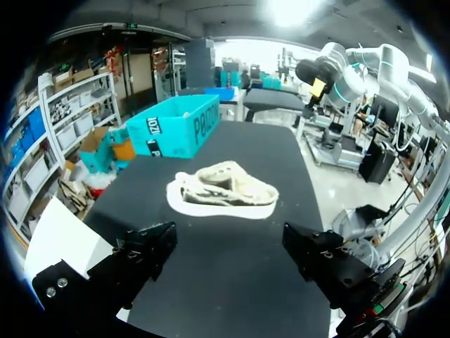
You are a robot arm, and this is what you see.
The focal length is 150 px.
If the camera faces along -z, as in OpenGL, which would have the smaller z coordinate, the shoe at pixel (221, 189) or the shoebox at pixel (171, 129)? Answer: The shoebox.
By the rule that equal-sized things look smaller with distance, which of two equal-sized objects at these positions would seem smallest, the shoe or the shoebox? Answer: The shoebox.
